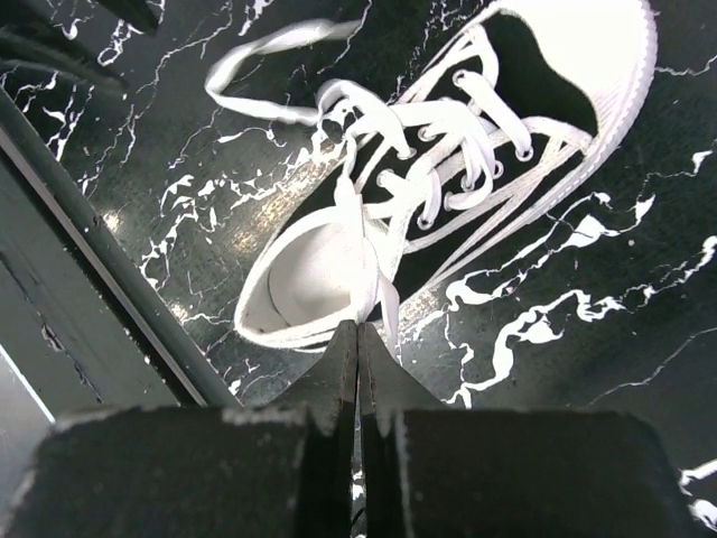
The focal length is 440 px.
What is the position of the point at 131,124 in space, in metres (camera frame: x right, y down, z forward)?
(-0.167, -0.108, 0.315)

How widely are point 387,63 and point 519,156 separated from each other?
0.349 ft

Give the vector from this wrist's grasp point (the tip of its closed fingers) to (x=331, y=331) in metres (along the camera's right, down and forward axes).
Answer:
(-0.014, 0.009, 0.067)

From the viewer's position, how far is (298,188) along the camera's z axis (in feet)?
0.934

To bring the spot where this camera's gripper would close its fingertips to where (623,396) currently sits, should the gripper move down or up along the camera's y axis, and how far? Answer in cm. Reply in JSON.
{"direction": "down", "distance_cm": 5.0}

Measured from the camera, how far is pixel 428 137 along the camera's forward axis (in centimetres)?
19.4

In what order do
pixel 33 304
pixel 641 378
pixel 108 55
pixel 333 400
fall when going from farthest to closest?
pixel 33 304
pixel 108 55
pixel 641 378
pixel 333 400

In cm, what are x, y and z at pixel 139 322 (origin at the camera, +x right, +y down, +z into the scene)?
(-17.6, 3.8, 34.4)

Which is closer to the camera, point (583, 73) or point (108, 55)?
point (583, 73)

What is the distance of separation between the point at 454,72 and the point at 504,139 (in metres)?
0.038

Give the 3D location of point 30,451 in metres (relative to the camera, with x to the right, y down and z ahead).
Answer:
(-0.299, 0.160, 0.390)

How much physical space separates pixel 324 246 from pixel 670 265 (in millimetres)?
185

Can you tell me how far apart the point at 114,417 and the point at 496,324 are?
248 mm

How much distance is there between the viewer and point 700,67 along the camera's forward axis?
0.703ft

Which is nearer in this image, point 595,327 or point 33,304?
point 595,327

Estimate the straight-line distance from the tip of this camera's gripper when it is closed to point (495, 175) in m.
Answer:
0.105

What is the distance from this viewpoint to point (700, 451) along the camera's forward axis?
0.239 m

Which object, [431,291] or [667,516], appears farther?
[431,291]

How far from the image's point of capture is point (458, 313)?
266 mm

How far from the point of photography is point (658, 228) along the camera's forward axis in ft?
0.753

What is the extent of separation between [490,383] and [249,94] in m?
0.239

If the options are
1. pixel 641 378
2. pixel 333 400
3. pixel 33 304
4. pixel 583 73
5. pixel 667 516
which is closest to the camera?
pixel 667 516

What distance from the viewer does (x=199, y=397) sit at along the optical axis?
339mm

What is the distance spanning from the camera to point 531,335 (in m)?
0.256

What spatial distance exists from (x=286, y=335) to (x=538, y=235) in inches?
5.89

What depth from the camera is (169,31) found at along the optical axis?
0.967 feet

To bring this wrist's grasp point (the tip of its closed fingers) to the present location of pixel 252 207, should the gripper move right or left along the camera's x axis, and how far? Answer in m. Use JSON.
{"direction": "left", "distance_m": 0.073}
